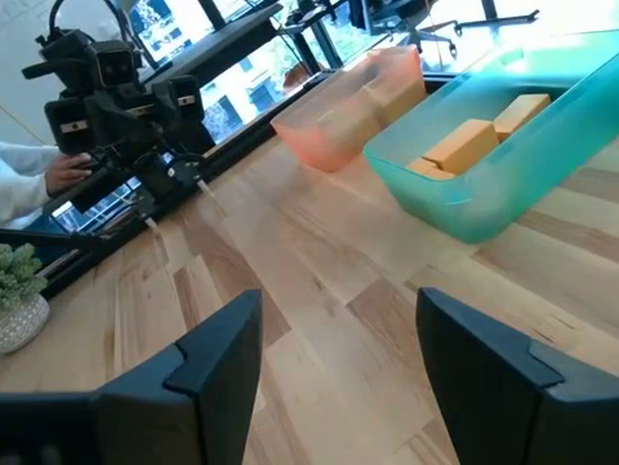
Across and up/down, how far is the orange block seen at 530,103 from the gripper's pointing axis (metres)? Go 0.199 metres to the right and 0.032 metres up.
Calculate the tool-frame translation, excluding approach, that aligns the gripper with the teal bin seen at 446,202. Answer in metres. The alignment correction needed for the teal bin seen at 446,202 in the gripper's frame is 0.089 metres to the right and 0.027 metres down.
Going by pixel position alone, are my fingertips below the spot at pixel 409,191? Yes.
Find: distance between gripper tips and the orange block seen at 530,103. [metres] Approximately 0.370 metres.
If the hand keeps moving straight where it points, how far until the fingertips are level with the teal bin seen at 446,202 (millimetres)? Approx. 188 millimetres.
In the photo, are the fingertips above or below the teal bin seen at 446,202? The fingertips appear below the teal bin seen at 446,202 in the photo.
